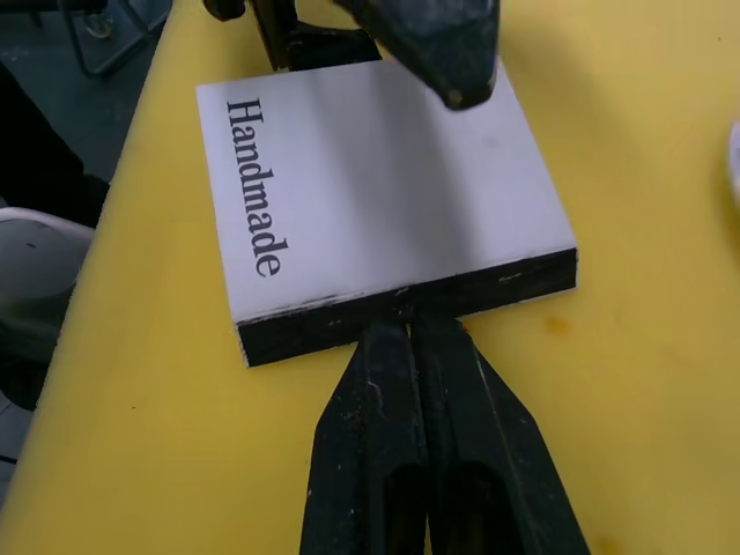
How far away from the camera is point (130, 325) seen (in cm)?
10.8

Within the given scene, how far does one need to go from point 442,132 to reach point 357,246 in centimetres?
4.1

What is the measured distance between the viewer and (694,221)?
0.398 ft

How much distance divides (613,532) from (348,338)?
2.54 inches

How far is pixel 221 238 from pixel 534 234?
0.233 feet

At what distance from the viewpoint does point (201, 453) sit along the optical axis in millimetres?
93

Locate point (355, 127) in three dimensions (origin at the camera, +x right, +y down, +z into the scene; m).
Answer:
(-0.003, -0.038, 0.114)

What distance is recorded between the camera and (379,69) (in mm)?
122

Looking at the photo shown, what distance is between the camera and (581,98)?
146mm

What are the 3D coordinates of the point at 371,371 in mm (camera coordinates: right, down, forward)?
(1, 15, 72)

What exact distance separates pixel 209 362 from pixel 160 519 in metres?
0.03

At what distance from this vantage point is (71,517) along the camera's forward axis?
88 millimetres

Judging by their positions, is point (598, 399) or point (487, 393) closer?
point (487, 393)

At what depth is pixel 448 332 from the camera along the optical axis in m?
0.09

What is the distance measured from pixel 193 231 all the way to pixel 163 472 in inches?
2.39

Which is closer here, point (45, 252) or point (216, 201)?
point (216, 201)

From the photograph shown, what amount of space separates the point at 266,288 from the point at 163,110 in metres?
0.09

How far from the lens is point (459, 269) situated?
10.0 centimetres

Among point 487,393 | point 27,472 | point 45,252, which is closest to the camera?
point 487,393

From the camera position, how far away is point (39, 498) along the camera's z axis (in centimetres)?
9.0

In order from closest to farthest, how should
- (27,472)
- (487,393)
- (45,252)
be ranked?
(487,393), (27,472), (45,252)

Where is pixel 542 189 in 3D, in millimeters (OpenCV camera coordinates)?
(44, -22, 110)
